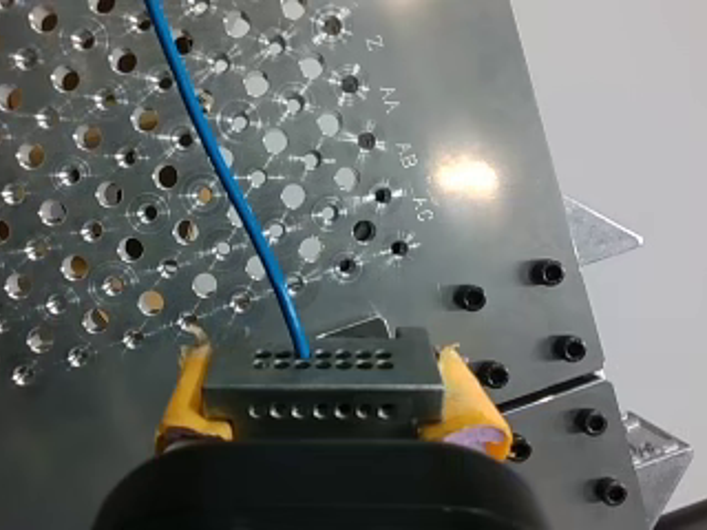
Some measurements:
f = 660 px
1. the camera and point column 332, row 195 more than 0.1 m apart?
yes
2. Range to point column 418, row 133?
0.236 m
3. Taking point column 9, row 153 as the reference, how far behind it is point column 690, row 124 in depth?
0.052 m
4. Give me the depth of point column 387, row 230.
0.238 m
